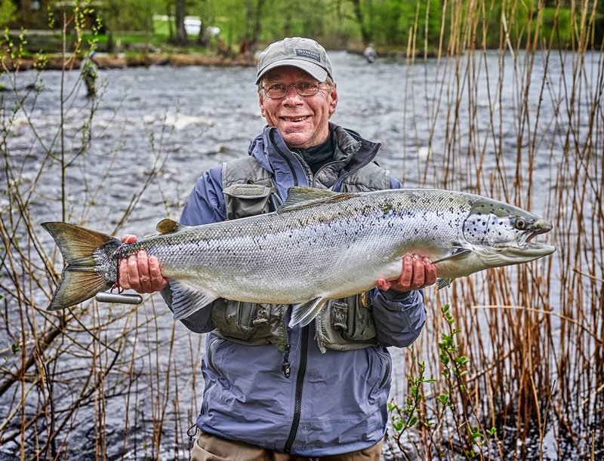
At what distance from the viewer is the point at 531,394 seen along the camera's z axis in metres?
5.09

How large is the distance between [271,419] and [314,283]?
0.56 meters

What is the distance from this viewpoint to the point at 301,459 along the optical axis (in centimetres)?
292

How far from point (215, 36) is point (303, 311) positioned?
59.0 meters

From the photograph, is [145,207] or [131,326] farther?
[145,207]

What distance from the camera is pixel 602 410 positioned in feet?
16.1

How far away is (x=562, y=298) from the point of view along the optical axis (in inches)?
194

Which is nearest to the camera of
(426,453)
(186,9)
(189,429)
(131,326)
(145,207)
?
(189,429)

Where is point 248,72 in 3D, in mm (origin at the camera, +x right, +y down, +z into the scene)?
(-2510, -7442, 34594)

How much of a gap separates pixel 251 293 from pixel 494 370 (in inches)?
122

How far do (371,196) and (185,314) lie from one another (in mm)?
869

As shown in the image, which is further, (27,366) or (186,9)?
(186,9)

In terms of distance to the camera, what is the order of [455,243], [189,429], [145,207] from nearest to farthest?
[455,243] < [189,429] < [145,207]

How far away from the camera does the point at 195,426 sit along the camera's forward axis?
3.21m

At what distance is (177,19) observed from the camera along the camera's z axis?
53.4m

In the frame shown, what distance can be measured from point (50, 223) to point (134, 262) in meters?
0.36

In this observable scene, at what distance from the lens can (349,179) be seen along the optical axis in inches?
123

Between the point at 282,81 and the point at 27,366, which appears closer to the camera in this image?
the point at 282,81

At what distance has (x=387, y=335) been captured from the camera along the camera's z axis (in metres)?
2.96

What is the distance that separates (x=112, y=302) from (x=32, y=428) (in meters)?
3.15

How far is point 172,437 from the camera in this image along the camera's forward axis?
5.36 metres

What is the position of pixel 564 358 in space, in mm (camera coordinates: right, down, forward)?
(1797, 874, 5023)

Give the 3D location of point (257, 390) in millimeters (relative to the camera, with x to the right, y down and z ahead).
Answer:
(-177, 632, 2895)
